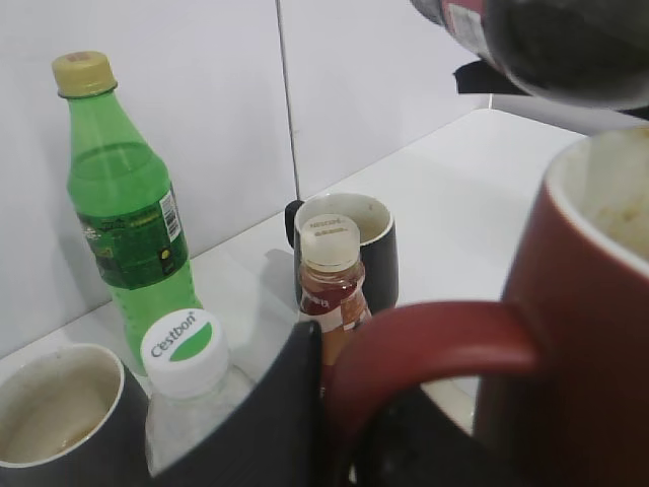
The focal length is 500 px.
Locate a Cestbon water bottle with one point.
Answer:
(184,355)

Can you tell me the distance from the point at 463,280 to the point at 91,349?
1.041 ft

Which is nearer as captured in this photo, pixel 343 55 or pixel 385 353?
pixel 385 353

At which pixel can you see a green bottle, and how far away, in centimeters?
[123, 203], 30.8 centimeters

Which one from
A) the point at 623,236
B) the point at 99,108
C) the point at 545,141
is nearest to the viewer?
the point at 623,236

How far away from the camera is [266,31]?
1.581ft

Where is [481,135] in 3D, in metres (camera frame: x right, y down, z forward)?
(0.227, -0.133, 0.727)

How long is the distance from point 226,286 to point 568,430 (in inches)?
16.83

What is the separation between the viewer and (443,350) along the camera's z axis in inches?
2.80

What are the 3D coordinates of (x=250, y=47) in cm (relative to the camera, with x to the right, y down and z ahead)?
(-7.0, -17.1, 47.6)

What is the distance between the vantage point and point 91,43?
1.233 feet

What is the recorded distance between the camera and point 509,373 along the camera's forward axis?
7.1cm

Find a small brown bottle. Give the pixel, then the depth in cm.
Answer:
(330, 279), 27.5 cm

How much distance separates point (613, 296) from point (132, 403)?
0.28 m

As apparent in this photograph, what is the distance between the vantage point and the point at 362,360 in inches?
3.01

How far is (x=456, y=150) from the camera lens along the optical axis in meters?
0.69

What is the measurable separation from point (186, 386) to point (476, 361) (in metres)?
0.15

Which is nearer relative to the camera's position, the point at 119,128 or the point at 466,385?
the point at 119,128

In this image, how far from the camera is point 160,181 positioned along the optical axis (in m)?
0.32

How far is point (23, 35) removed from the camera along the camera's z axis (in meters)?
0.34
